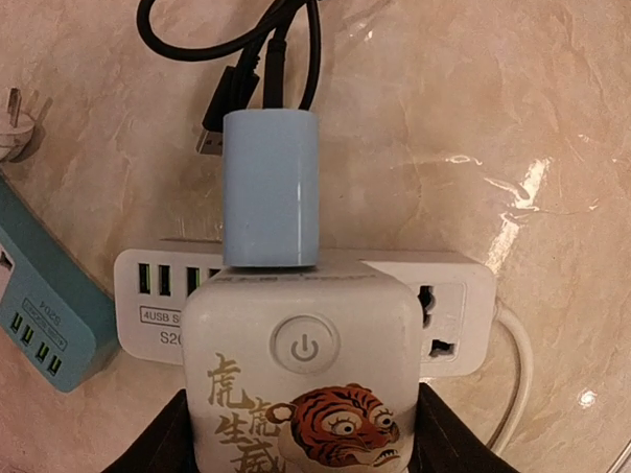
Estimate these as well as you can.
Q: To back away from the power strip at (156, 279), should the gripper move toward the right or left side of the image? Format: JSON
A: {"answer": "right"}
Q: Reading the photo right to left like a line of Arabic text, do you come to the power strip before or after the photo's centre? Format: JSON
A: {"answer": "after"}
